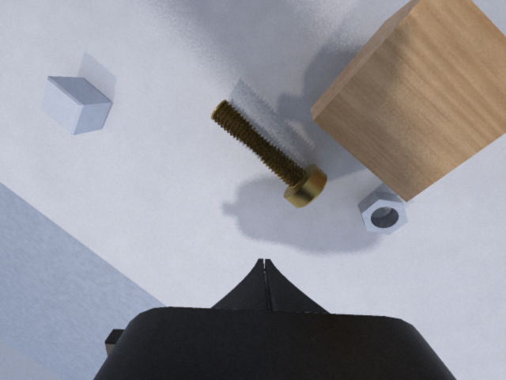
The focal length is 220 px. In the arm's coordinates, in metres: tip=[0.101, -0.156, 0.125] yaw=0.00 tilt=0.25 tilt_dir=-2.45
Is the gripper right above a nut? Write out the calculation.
Nut: pixel (386, 221)
Spot straight below the gripper: (274, 219)
Offset right in the image ≈ 0.080 m
Offset up in the image ≈ 0.017 m
Image right, in the arm's axes = (cos(yaw), sin(yaw)) = (cos(0.00), sin(0.00)) = (1.000, 0.000)
Image up, in the arm's axes = (-sin(yaw), cos(yaw)) = (0.000, 1.000)
Move = offset right × image right + offset up × image up = 0.080 × (1.000, 0.000) + 0.017 × (0.000, 1.000) = (0.080, 0.017) m
Goal = tip + move = (0.101, -0.156) + (0.080, 0.017) = (0.181, -0.139) m
Length of the move = √(0.080² + 0.017²) = 0.082 m
Lined up (within 0.02 m)? 0.082 ≥ 0.02, so no
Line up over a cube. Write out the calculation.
Cube: pixel (74, 104)
Spot straight below the gripper: (274, 219)
Offset right in the image ≈ -0.139 m
Offset up in the image ≈ 0.082 m
Image right, in the arm's axes = (cos(yaw), sin(yaw)) = (cos(0.00), sin(0.00)) = (1.000, 0.000)
Image up, in the arm's axes = (-sin(yaw), cos(yaw)) = (0.000, 1.000)
Move = offset right × image right + offset up × image up = -0.139 × (1.000, 0.000) + 0.082 × (0.000, 1.000) = (-0.139, 0.082) m
Goal = tip + move = (0.101, -0.156) + (-0.139, 0.082) = (-0.038, -0.074) m
Length of the move = √((-0.139)² + 0.082²) = 0.161 m
Already lined up (within 0.02 m)? 0.161 ≥ 0.02, so no
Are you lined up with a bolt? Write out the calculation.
Bolt: pixel (273, 157)
Spot straight below the gripper: (274, 219)
Offset right in the image ≈ -0.003 m
Offset up in the image ≈ 0.059 m
Image right, in the arm's axes = (cos(yaw), sin(yaw)) = (cos(0.00), sin(0.00)) = (1.000, 0.000)
Image up, in the arm's axes = (-sin(yaw), cos(yaw)) = (0.000, 1.000)
Move = offset right × image right + offset up × image up = -0.003 × (1.000, 0.000) + 0.059 × (0.000, 1.000) = (-0.003, 0.059) m
Goal = tip + move = (0.101, -0.156) + (-0.003, 0.059) = (0.098, -0.097) m
Length of the move = √((-0.003)² + 0.059²) = 0.059 m
Lined up (within 0.02 m)? 0.059 ≥ 0.02, so no
